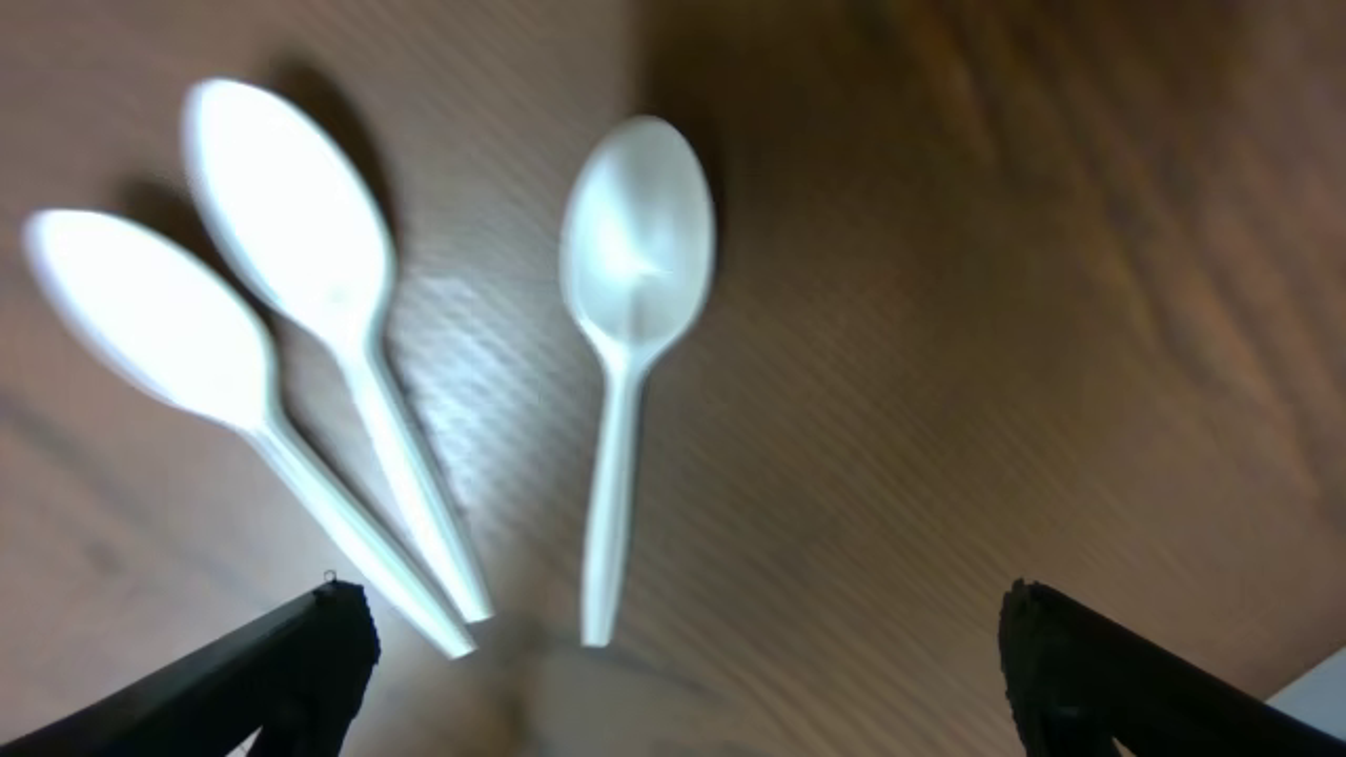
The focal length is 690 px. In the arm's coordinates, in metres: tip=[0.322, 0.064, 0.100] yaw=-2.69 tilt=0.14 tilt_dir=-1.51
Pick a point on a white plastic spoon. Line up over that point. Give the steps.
White plastic spoon: at (287, 207)
Going straight down, the gripper lands at: (655, 375)
Gap right in the picture ≈ -0.095 m
Gap up in the picture ≈ 0.048 m
Picture right, in the arm's axes = (cos(yaw), sin(yaw)) = (cos(-2.69), sin(-2.69)) = (-0.900, -0.436)
Picture up, in the arm's axes = (-sin(yaw), cos(yaw)) = (0.436, -0.900)
Move = gap right × picture right + gap up × picture up = -0.095 × (-0.900, -0.436) + 0.048 × (0.436, -0.900) = (0.106, -0.002) m
Goal = tip + move = (0.322, 0.064) + (0.106, -0.002) = (0.428, 0.062) m
Distance to move = √(0.106² + (-0.002)²) = 0.106 m
Lined up before moving (within 0.02 m)? 0.106 ≥ 0.02, so no
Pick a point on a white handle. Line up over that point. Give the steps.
White handle: at (358, 533)
Going straight down, the gripper lands at: (655, 375)
Gap right in the picture ≈ -0.093 m
Gap up in the picture ≈ -0.052 m
Picture right, in the arm's axes = (cos(yaw), sin(yaw)) = (cos(-2.69), sin(-2.69)) = (-0.900, -0.436)
Picture up, in the arm's axes = (-sin(yaw), cos(yaw)) = (0.436, -0.900)
Move = gap right × picture right + gap up × picture up = -0.093 × (-0.900, -0.436) + (-0.052) × (0.436, -0.900) = (0.061, 0.087) m
Goal = tip + move = (0.322, 0.064) + (0.061, 0.087) = (0.383, 0.151) m
Distance to move = √(0.061² + 0.087²) = 0.106 m
Lined up before moving (within 0.02 m)? 0.106 ≥ 0.02, so no
